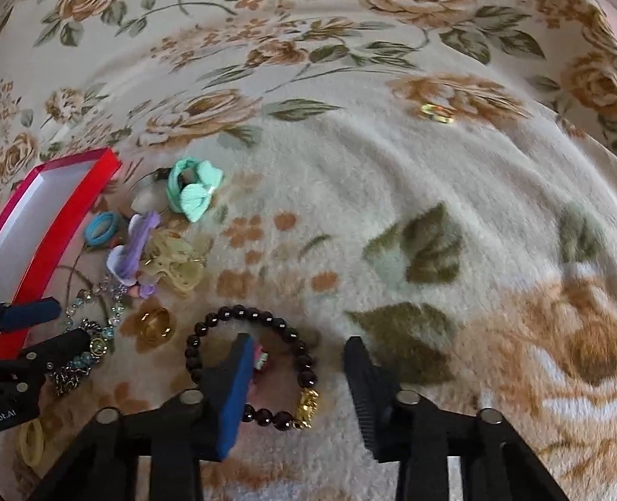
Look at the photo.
Q1. Along the camera's depth axis, how much farther is the spot at pixel (212, 302) than the spot at pixel (211, 469) (metres)? Number only.
A1. 0.055

Q2. Along the camera's depth axis, how much farther is the spot at pixel (192, 44) than the spot at pixel (279, 498) (metres)? Number only.
A2. 0.291

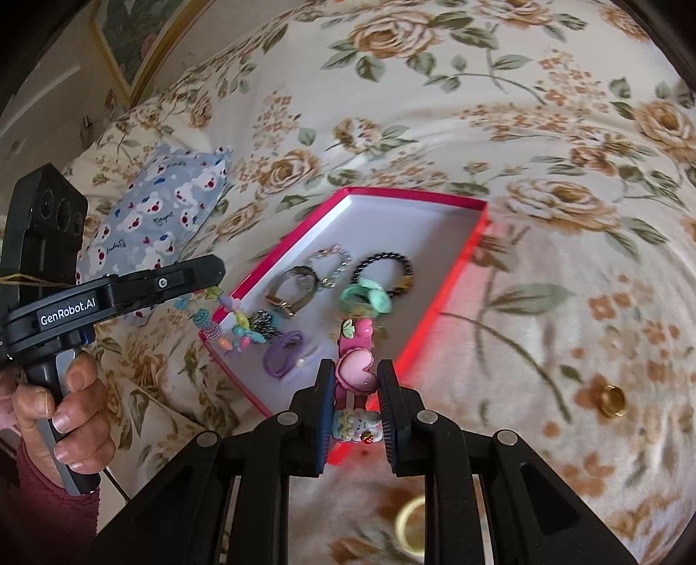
Q3. Along the camera's depth axis, how much farther is the spot at pixel (375, 88) than the spot at pixel (330, 278) (metres)? Number only.
A3. 0.115

Q4. Along the camera's depth axis, how much farther is the spot at pixel (160, 204) than the spot at pixel (321, 515) (metres)? Number only.
A4. 0.386

